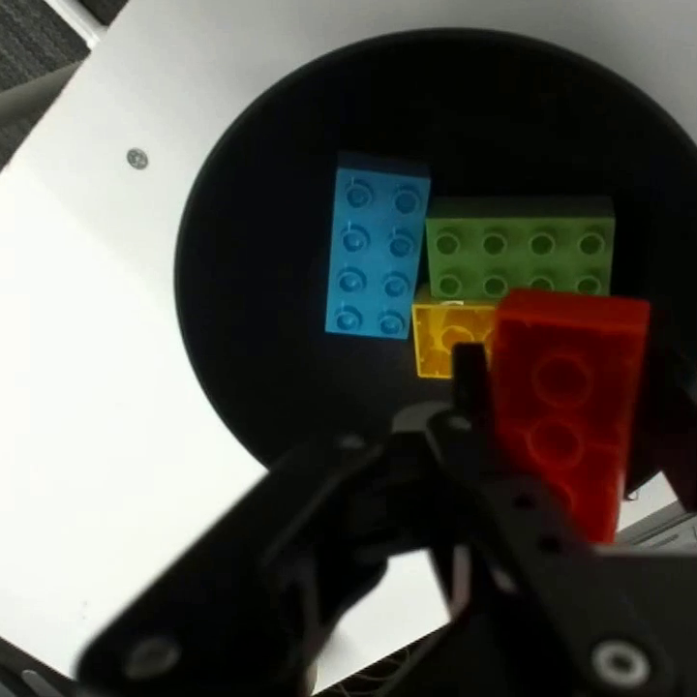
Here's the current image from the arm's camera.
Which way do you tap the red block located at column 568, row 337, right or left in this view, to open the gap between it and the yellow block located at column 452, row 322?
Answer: right
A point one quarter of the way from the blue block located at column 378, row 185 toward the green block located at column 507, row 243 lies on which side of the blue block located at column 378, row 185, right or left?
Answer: right
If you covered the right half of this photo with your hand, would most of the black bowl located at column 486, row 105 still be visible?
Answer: no
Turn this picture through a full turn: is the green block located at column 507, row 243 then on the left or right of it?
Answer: right
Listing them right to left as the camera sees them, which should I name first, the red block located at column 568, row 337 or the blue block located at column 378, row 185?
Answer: the red block
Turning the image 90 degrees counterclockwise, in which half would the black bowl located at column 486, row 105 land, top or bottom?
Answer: top
